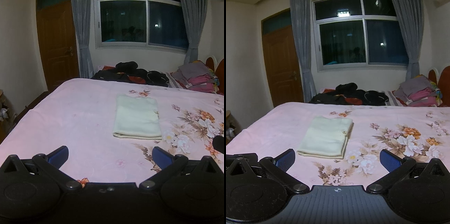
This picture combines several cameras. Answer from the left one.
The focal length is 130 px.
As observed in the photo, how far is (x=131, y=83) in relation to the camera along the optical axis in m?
0.852

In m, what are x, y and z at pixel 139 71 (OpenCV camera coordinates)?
(0.357, -0.538, 1.599)

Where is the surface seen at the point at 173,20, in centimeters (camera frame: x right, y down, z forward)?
(102.8, -156.3, 156.1)

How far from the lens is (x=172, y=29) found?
5.475 ft

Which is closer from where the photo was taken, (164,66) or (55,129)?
(55,129)

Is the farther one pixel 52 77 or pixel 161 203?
pixel 52 77

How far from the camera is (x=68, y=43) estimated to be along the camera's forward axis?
1980mm

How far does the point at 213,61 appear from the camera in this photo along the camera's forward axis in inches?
57.94

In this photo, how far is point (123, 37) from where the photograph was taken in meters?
1.921

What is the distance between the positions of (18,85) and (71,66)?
41.90 inches

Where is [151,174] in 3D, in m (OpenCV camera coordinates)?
(0.113, 0.176, 0.322)

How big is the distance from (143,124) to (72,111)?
0.324m

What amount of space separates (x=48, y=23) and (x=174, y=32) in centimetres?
228.1

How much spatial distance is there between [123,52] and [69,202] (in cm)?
222.3

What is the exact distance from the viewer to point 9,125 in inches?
56.72

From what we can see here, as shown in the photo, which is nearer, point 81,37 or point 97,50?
point 81,37

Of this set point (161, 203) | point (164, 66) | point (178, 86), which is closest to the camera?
point (161, 203)

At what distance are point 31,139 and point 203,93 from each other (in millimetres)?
1060

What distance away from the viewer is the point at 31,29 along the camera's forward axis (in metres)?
1.744

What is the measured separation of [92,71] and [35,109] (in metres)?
1.737

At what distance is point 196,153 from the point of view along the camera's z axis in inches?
14.27

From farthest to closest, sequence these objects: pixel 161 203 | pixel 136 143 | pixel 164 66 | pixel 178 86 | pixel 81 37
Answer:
pixel 164 66 > pixel 81 37 > pixel 178 86 > pixel 136 143 > pixel 161 203

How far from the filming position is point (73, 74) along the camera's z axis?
2277 millimetres
